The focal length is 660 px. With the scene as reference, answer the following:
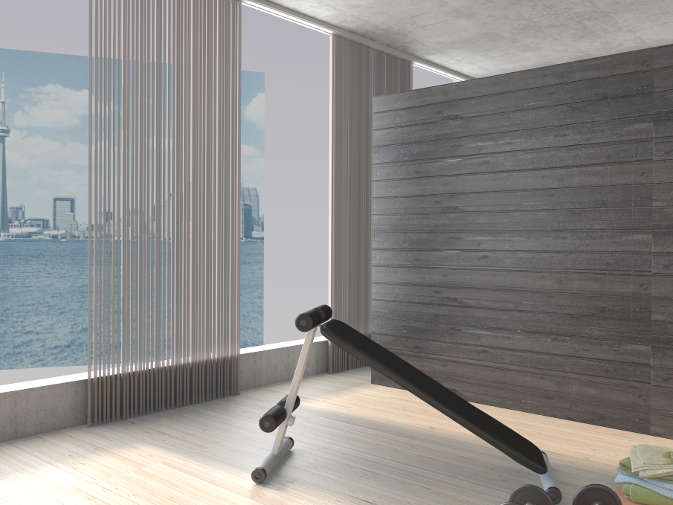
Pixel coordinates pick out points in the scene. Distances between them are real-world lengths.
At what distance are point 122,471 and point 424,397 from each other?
1.44m

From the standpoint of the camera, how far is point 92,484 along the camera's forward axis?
290 cm

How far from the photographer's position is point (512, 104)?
13.6 feet

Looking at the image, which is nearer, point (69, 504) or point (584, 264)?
point (69, 504)

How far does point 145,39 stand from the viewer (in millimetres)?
4002

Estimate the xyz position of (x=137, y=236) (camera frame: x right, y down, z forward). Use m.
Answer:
(-1.19, -0.10, 3.99)

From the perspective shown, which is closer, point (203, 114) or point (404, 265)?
point (203, 114)

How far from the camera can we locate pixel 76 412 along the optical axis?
3810mm

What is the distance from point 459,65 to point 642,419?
3.84 m

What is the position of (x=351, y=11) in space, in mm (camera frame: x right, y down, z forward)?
(111, -1782, 4862)

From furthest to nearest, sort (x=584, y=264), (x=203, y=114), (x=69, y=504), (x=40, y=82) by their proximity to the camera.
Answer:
1. (x=40, y=82)
2. (x=203, y=114)
3. (x=584, y=264)
4. (x=69, y=504)

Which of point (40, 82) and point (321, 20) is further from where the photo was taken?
point (40, 82)

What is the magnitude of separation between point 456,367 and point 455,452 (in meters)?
1.16

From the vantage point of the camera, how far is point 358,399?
4463 mm

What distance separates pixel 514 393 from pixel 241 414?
67.5 inches

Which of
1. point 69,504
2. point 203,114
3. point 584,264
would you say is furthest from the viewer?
point 203,114

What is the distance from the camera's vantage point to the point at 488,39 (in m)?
5.50

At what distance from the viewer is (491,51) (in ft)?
19.2

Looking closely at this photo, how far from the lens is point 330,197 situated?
17.3ft

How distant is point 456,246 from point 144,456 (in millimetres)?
2344

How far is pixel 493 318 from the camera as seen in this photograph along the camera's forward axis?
4.25m

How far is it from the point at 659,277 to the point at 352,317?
8.36ft

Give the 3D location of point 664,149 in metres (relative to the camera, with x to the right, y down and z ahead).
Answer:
(1.79, -0.56, 3.55)
